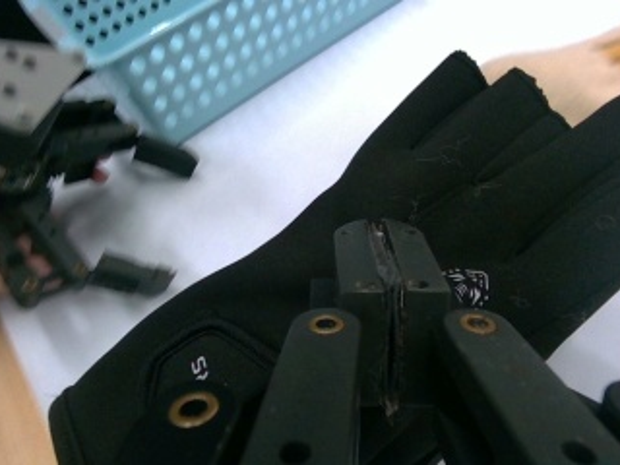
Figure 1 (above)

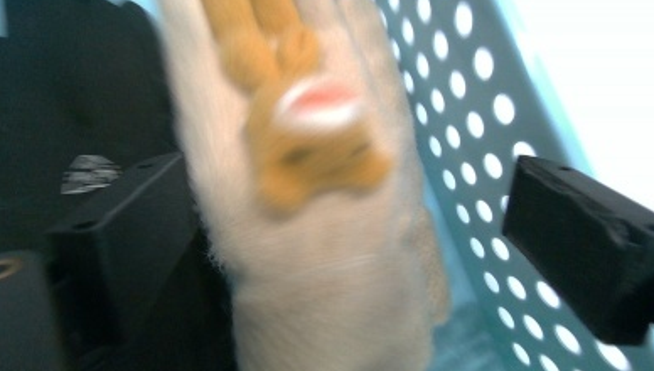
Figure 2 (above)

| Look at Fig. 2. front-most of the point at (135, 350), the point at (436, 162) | The point at (135, 350) |
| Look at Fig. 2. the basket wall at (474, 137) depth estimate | 12.8 centimetres |
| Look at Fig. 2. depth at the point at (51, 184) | 11.8 centimetres |
